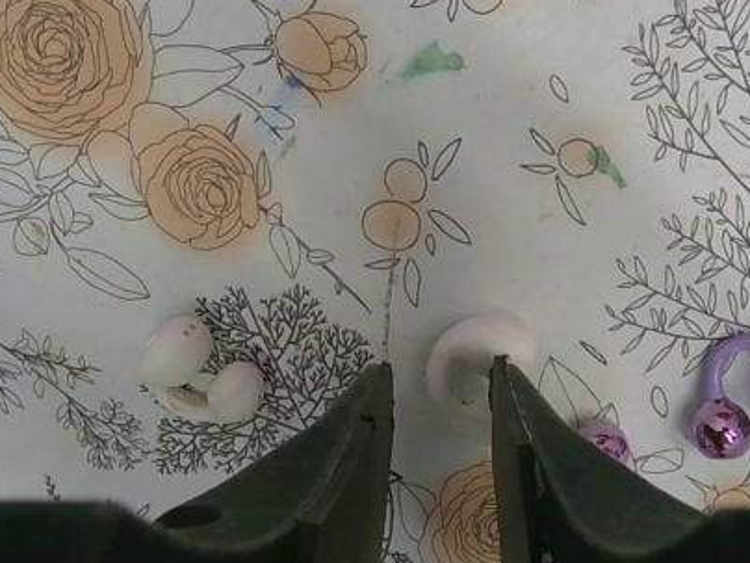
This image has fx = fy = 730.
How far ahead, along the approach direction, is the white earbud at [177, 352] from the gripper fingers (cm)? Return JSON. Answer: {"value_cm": 0.6}
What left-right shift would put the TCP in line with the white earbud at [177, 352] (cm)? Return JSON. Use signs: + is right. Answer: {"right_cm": -5.6}
